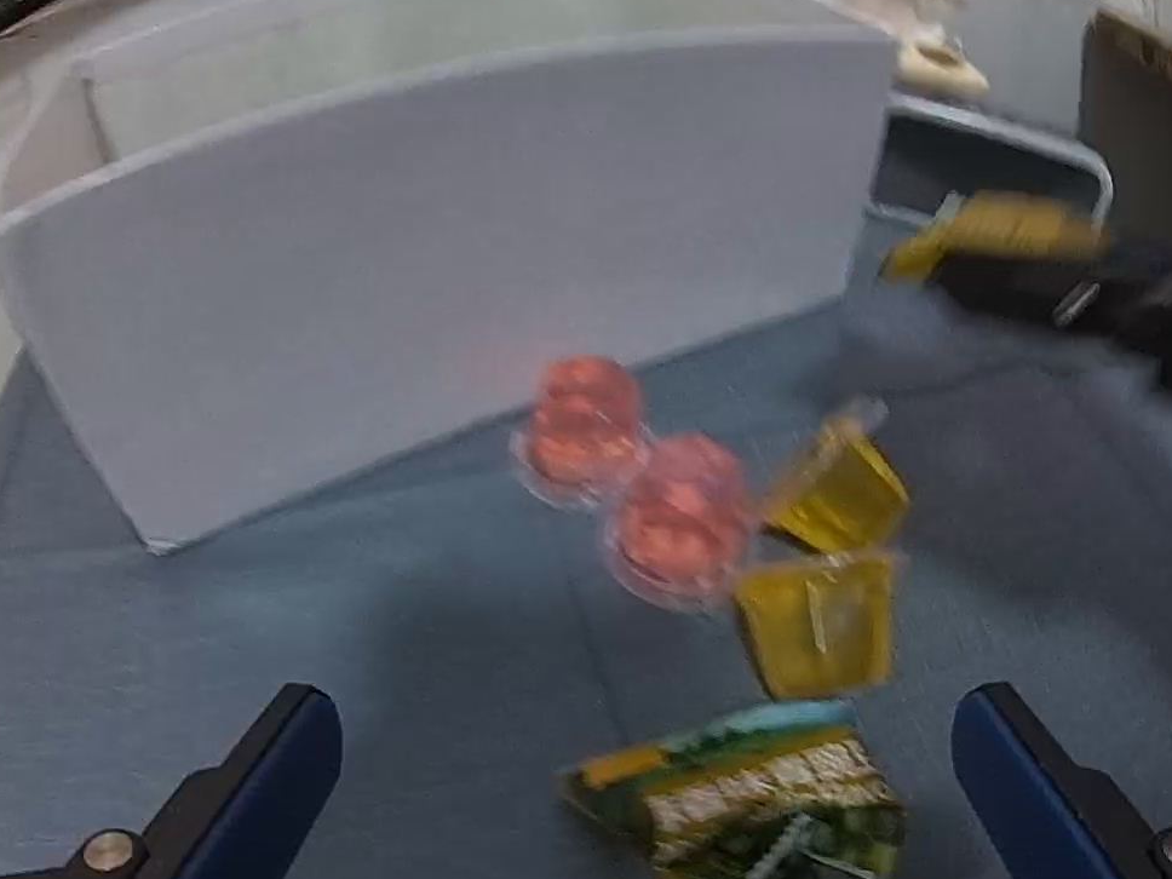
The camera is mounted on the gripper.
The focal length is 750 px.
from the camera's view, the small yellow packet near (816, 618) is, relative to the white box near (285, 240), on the right.
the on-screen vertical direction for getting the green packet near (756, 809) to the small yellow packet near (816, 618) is up
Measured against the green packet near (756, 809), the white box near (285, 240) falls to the left in the image.
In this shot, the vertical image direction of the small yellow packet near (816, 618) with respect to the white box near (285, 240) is down.
